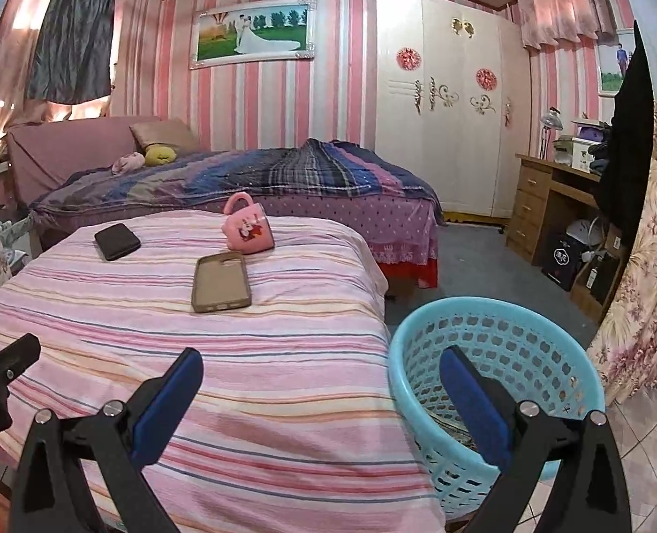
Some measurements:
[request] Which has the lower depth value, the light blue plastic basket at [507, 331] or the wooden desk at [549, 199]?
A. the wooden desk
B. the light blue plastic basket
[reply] B. the light blue plastic basket
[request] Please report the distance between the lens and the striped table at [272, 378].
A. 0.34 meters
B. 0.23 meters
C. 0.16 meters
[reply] B. 0.23 meters
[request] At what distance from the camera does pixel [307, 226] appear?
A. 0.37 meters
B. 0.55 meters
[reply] B. 0.55 meters
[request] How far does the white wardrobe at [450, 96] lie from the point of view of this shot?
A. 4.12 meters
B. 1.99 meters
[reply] B. 1.99 meters
